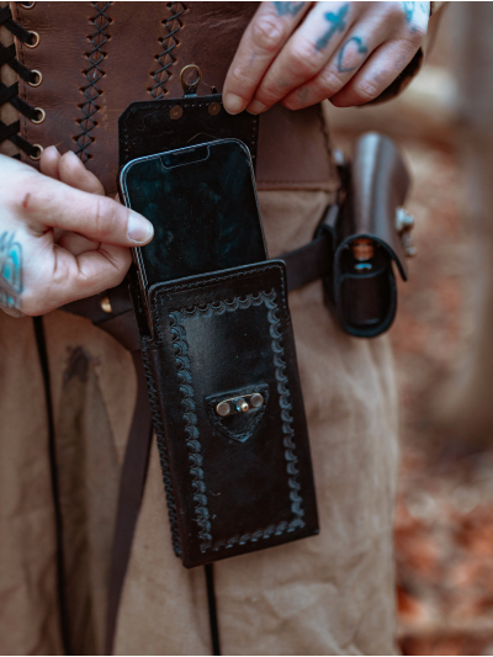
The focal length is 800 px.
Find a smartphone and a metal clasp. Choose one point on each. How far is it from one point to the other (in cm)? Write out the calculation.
Smartphone: pixel (195, 211), depth: about 43.4 cm
Metal clasp: pixel (239, 404), depth: about 43.9 cm
Difference across the image: about 10.8 cm
Depth difference = 43.9 - 43.4 = 0.5 cm
Straight-line distance = sqrt(difference across the image^2 + depth difference^2) = sqrt(10.8^2 + 0.5^2) = 10.8 cm
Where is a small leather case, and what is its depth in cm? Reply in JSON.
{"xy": [223, 376], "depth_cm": 43.8}
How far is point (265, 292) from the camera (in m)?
0.442
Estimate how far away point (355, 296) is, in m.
0.499
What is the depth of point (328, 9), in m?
0.399
